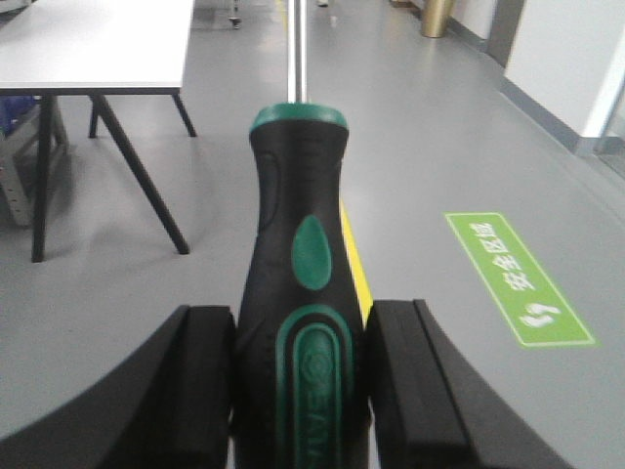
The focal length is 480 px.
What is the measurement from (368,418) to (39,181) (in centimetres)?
165.2

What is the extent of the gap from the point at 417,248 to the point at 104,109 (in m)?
1.210

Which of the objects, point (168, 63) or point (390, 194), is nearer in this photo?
point (168, 63)

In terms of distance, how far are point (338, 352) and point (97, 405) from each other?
4.6cm

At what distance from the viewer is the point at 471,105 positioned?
10.085ft

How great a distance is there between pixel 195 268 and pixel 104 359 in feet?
1.427

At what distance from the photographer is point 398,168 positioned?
2378mm

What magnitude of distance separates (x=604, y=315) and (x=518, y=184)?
82.5cm

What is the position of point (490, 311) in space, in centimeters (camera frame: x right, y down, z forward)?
(63.6, 32.9, 163.3)

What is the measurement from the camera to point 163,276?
1.685 m

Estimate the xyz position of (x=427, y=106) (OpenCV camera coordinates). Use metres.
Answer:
(0.784, -0.671, 3.021)

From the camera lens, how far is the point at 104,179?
7.080ft

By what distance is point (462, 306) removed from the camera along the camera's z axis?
1.644 meters

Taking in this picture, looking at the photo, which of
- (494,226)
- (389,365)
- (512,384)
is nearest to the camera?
(389,365)

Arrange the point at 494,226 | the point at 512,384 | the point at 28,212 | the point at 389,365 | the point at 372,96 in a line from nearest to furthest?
1. the point at 389,365
2. the point at 512,384
3. the point at 28,212
4. the point at 494,226
5. the point at 372,96

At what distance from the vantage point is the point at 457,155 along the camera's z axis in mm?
2516

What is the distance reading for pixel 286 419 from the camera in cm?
9.6

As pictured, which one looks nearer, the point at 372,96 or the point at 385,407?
the point at 385,407

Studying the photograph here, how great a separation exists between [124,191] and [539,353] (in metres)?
1.689

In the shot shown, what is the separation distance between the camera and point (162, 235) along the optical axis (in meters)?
1.861

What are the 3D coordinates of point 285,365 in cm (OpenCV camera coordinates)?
(-0.3, 3.1, 9.7)

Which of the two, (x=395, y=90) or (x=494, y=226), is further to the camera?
(x=395, y=90)

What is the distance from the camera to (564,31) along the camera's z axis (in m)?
2.605
